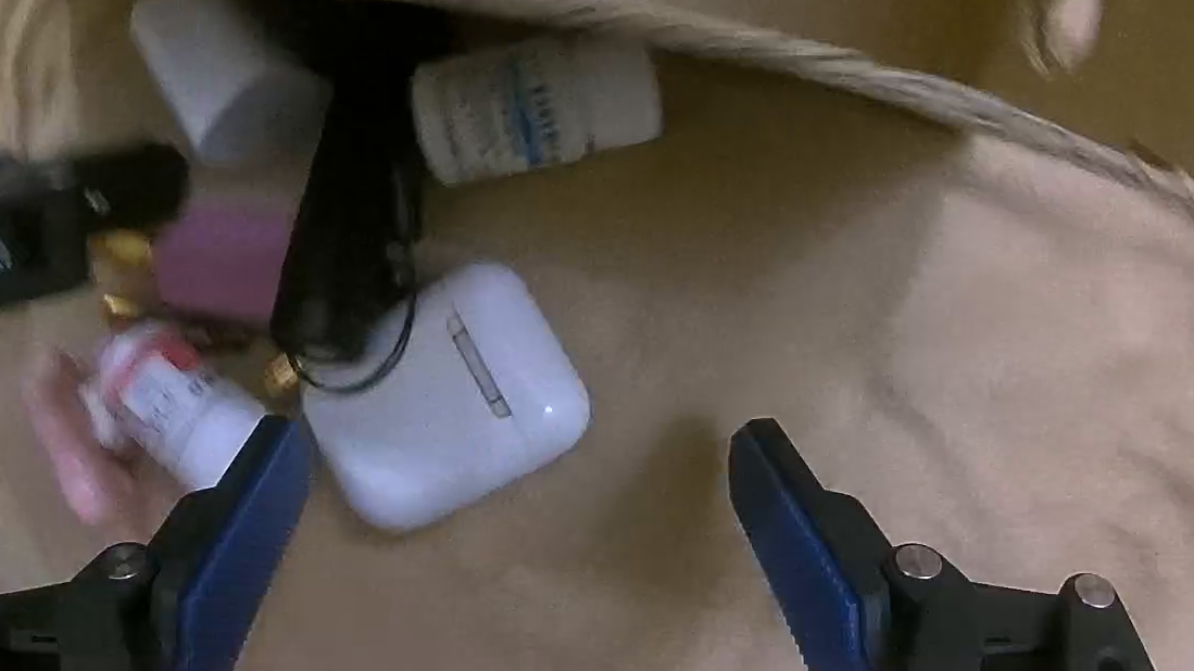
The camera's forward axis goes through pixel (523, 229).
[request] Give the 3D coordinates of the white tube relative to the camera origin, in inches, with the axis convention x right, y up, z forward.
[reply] (-2.3, 1.3, 4.8)
